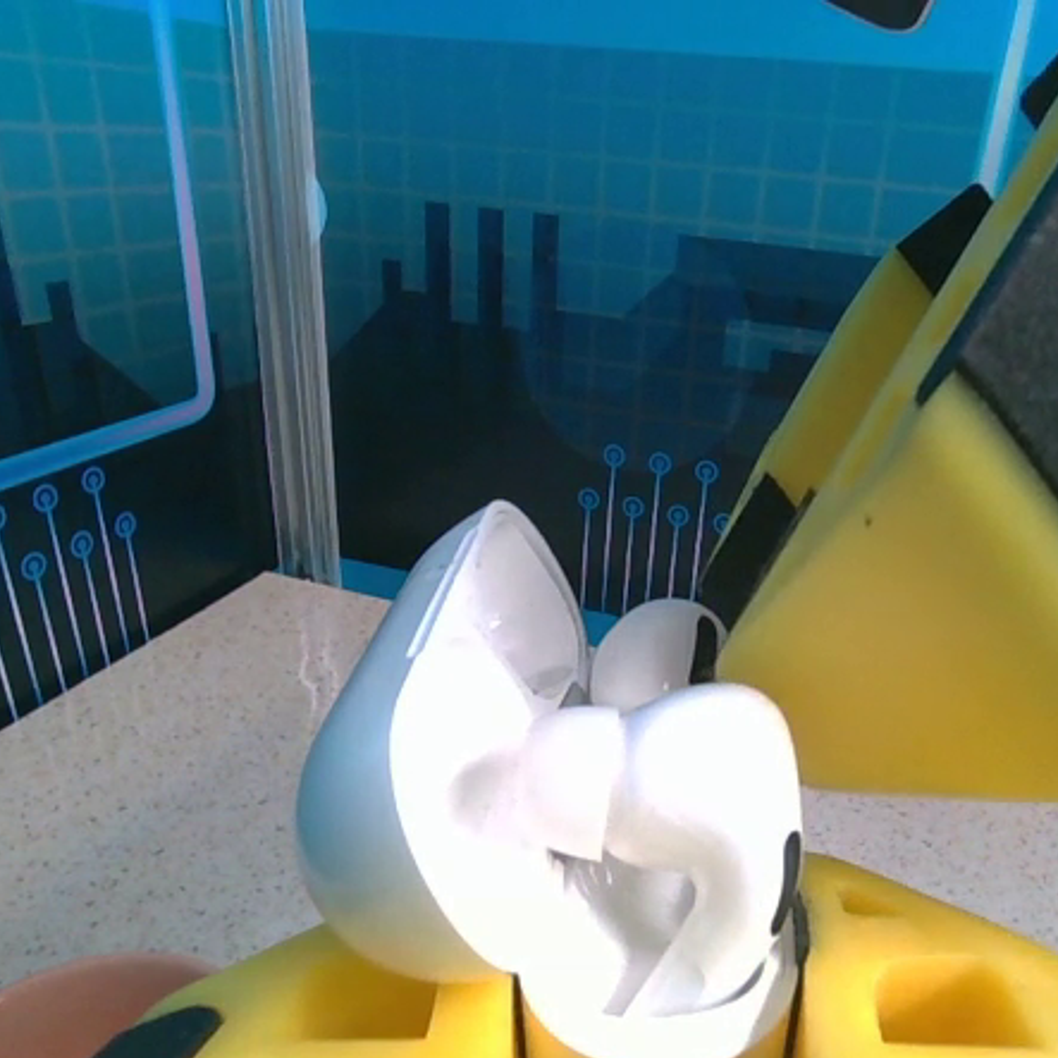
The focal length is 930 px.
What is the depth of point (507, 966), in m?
0.070
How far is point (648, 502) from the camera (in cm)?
72.4
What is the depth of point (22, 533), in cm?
56.5
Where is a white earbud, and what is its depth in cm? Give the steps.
Location: (684, 782)
Edge pixels: (646, 704), (698, 1008)
Apparent span = √((698 − 646)² + (1008 − 704)²) = 308 px
Actual span ≈ 2.4 cm
Depth = focal length × actual span / apparent span = 930 × 2.4 / 308 = 7.2 cm
